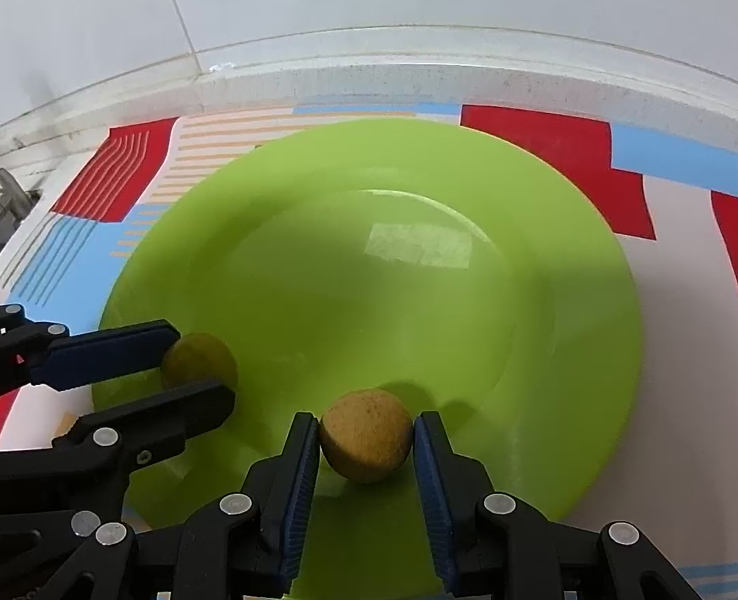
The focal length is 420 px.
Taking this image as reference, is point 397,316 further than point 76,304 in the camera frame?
No

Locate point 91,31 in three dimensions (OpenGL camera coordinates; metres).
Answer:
(-0.223, 0.220, -0.234)

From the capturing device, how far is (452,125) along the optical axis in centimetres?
20.0

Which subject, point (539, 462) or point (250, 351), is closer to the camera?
point (539, 462)

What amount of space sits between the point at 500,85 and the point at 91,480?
0.820 feet

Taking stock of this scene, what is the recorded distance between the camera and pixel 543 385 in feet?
0.414

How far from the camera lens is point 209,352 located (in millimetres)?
137

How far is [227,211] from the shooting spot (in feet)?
0.652

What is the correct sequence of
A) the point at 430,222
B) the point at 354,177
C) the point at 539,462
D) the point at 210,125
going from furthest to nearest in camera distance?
the point at 210,125 > the point at 354,177 > the point at 430,222 > the point at 539,462

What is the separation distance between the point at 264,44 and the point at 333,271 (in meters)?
0.176

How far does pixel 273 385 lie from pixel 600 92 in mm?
222

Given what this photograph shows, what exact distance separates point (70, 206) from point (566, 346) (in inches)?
12.78

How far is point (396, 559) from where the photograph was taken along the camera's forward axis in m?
0.098

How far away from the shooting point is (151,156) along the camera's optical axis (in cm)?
26.8

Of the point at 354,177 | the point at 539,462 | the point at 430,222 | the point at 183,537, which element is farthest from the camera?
the point at 354,177

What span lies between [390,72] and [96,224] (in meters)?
0.215

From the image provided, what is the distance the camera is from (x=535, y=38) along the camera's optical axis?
0.619 feet

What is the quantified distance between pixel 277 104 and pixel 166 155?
0.292 ft

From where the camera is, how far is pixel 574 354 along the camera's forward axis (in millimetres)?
127

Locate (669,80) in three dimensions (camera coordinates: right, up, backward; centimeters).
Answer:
(17.1, 12.7, -17.1)

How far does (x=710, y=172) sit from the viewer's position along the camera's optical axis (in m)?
0.176

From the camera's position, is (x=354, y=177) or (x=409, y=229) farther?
(x=354, y=177)

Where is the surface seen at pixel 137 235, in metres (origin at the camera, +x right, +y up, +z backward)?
(-0.139, 0.040, -0.224)
